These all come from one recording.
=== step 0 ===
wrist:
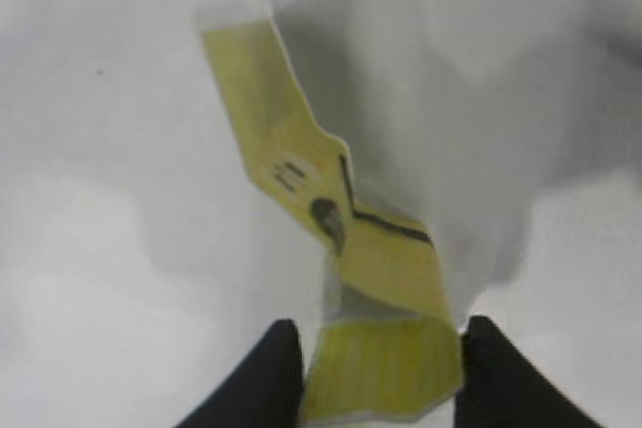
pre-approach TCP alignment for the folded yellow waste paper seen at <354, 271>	Left 0.4 cm, then up 1.5 cm
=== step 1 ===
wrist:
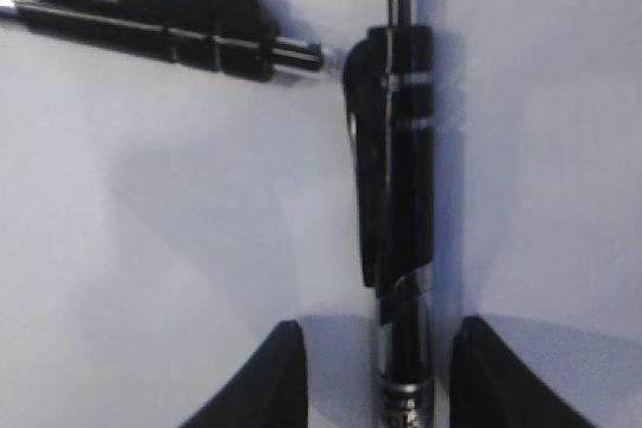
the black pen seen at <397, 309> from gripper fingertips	1.2 cm
